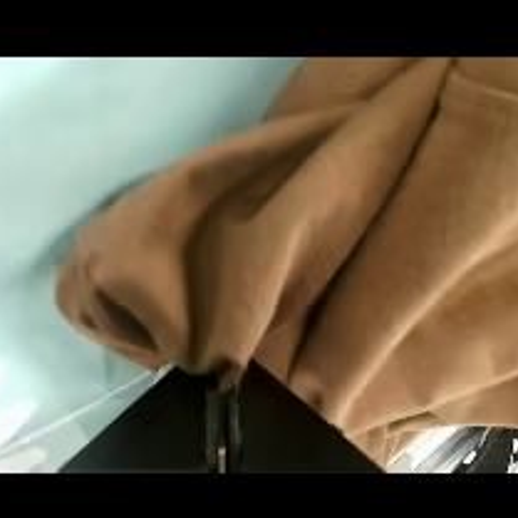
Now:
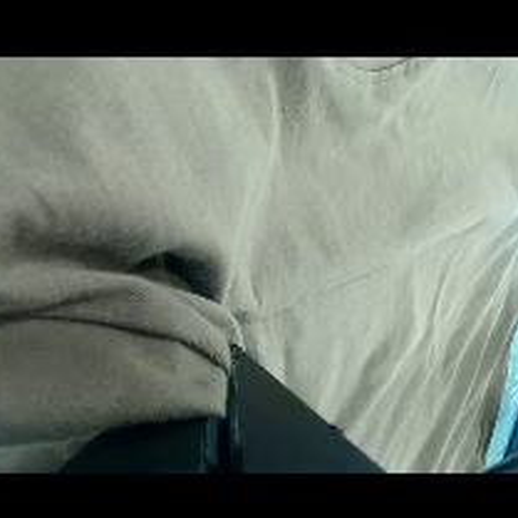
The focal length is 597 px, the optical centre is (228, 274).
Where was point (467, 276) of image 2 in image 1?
out of view
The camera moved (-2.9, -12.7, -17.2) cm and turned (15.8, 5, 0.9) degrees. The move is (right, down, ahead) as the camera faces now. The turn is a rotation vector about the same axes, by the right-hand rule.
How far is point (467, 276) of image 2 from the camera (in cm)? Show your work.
Match in image 1: out of view, so can't triangulate
Depth: about 42.0 cm
